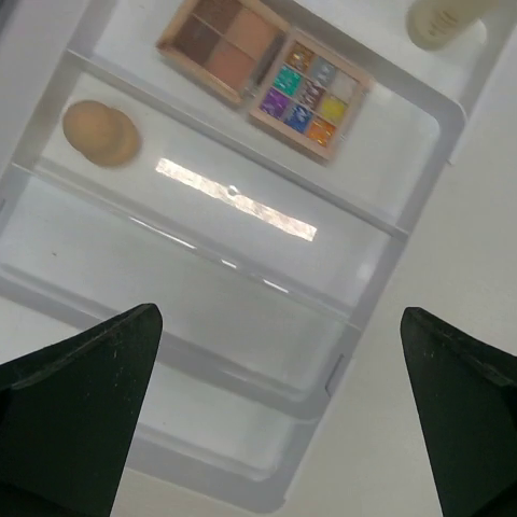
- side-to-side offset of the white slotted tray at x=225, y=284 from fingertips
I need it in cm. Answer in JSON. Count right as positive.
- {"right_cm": -4.9}
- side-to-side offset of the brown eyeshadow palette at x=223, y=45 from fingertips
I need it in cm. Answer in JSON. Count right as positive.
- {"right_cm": -4.6}
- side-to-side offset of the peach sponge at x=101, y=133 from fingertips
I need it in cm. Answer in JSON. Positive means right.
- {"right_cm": -11.4}
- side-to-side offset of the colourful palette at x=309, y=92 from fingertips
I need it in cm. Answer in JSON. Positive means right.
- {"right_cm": 1.4}
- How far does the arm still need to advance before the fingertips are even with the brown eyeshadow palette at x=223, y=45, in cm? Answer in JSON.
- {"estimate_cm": 21.6}
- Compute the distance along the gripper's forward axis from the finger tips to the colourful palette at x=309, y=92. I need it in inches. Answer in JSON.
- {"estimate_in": 8.1}
